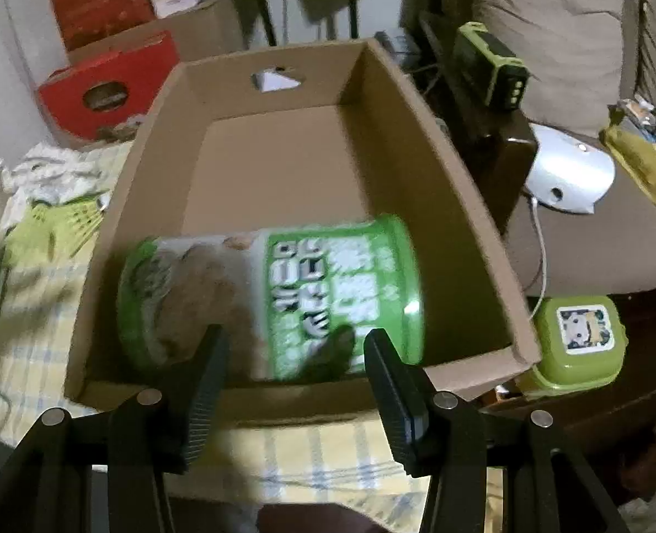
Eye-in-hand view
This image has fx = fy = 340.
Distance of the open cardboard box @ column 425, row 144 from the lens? 22.4 cm
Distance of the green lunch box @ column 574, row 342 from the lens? 51.6 cm
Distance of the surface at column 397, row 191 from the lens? 30.1 cm
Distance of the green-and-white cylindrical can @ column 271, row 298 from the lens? 14.3 cm
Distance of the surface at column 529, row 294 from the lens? 53.0 cm
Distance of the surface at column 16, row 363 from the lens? 21.4 cm
